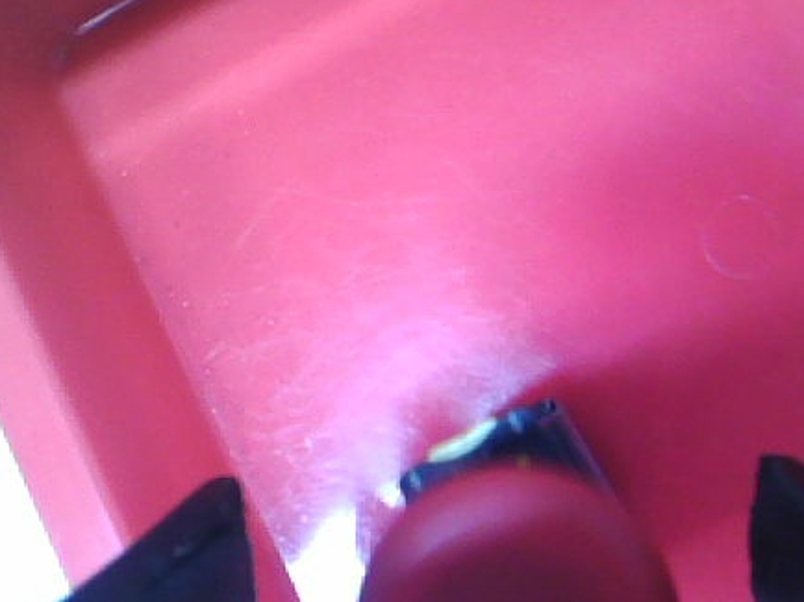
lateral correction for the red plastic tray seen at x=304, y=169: left
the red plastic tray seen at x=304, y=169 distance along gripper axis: 89 millimetres
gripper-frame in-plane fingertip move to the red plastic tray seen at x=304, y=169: left 43 millimetres, then up 27 millimetres
